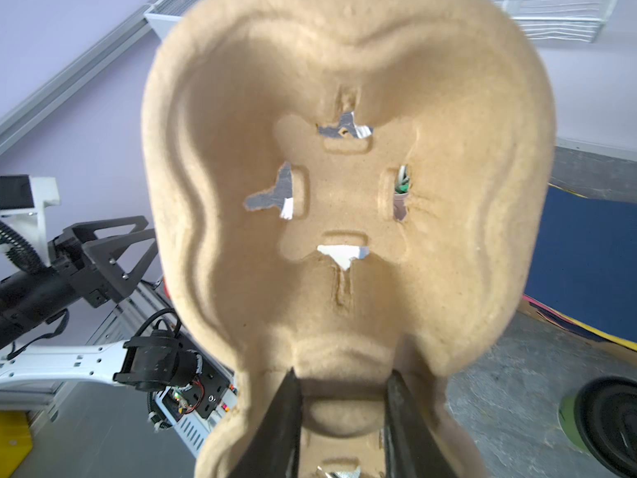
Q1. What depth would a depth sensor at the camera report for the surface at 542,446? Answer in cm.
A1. roughly 36.3 centimetres

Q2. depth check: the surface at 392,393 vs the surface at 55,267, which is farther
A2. the surface at 55,267

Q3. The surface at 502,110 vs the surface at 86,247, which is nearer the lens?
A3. the surface at 502,110

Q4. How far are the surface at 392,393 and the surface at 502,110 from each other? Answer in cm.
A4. roughly 7.6 centimetres

